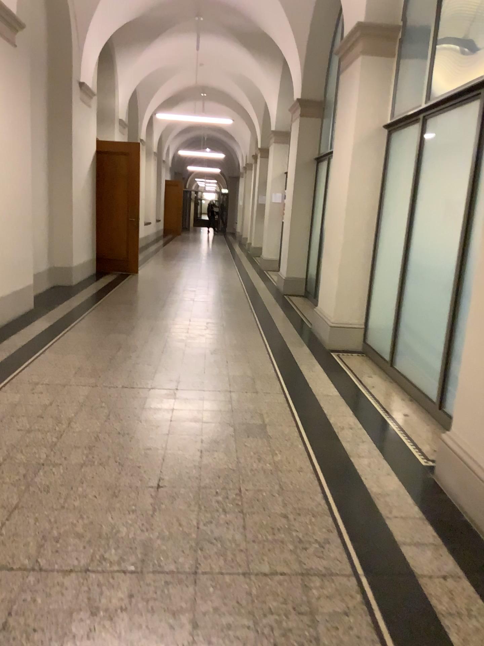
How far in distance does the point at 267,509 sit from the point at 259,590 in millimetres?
543

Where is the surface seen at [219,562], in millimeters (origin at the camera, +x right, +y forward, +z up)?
(-84, 2068, -954)

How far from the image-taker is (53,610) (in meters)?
1.77

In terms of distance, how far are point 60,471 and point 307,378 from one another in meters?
2.31

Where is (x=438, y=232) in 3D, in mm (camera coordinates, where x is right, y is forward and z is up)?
(1425, 3857, 603)

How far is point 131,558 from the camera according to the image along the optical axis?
206 centimetres

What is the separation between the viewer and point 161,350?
4922 millimetres

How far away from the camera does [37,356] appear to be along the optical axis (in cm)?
450

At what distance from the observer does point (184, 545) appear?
7.09 ft

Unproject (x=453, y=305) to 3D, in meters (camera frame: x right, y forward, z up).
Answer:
(1.38, 3.46, 0.07)

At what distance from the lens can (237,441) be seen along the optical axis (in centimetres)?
316

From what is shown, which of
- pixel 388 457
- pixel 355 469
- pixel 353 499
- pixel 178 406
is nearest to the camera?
pixel 353 499

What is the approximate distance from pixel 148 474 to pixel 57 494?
446 mm

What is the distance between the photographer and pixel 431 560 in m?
2.15

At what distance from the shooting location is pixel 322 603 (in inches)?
73.9

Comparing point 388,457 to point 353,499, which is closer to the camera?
point 353,499

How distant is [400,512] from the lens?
2.49 meters

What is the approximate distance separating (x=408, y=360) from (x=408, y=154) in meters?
1.71

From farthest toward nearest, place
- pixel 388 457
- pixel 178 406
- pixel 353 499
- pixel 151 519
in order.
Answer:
pixel 178 406 > pixel 388 457 > pixel 353 499 > pixel 151 519

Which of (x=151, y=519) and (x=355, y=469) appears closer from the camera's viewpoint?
(x=151, y=519)

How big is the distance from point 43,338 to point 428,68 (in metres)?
3.99

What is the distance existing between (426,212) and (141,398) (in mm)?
2543
